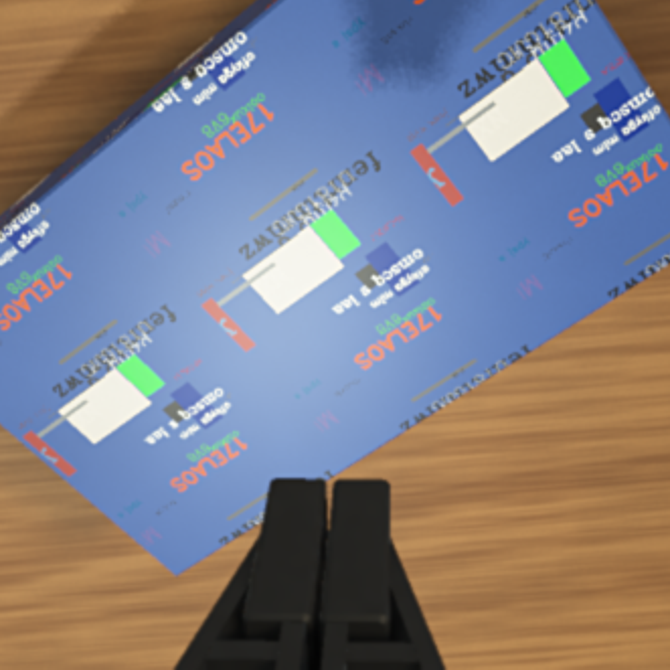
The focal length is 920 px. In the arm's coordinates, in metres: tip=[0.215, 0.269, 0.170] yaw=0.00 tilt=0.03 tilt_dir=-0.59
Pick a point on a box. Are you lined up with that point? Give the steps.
Box: at (318, 233)
Where the gripper would land: (346, 259)
Error right in the image ≈ -0.006 m
Error up in the image ≈ 0.006 m
Image right, in the arm's axes = (cos(yaw), sin(yaw)) = (cos(0.00), sin(0.00)) = (1.000, 0.000)
Image up, in the arm's axes = (-sin(yaw), cos(yaw)) = (0.000, 1.000)
Move = error right × image right + error up × image up = -0.006 × (1.000, 0.000) + 0.006 × (0.000, 1.000) = (-0.006, 0.006) m
Goal = tip + move = (0.215, 0.269) + (-0.006, 0.006) = (0.209, 0.275) m
Length of the move = √((-0.006)² + 0.006²) = 0.008 m
Lined up (within 0.02 m)? 0.008 < 0.02, so yes
